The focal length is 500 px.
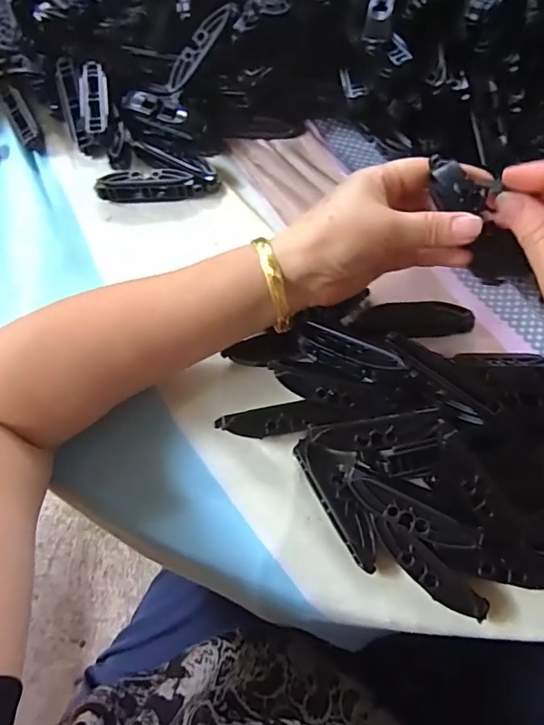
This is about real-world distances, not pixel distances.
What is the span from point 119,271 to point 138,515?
17.7 cm

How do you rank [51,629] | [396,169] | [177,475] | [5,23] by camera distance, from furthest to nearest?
[51,629] → [5,23] → [177,475] → [396,169]

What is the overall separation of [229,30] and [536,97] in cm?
22.7

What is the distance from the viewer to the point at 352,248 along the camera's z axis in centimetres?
26.6

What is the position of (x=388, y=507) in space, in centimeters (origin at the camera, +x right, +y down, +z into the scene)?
(6.3, 7.8, 27.5)

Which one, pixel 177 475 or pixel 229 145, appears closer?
pixel 177 475

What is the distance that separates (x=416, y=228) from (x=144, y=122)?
25.5cm

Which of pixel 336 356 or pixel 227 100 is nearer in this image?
pixel 336 356

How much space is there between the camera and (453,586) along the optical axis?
276 mm

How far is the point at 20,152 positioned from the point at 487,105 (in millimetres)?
369

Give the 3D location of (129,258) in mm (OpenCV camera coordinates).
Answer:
(-108, -79, 376)

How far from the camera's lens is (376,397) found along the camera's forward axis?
11.52 inches

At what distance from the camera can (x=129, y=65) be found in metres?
0.409

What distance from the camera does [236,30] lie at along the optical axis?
0.357 m

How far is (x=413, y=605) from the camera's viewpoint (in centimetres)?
28.6

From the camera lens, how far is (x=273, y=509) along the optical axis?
0.991 feet

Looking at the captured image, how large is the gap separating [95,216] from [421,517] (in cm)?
31.5

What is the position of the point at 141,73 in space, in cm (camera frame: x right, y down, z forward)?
(-10.9, -24.2, 40.9)

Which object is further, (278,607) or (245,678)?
(245,678)

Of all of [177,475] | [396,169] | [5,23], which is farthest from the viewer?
[5,23]

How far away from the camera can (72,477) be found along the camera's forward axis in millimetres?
331

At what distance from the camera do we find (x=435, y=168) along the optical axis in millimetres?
284

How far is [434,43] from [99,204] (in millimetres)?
271
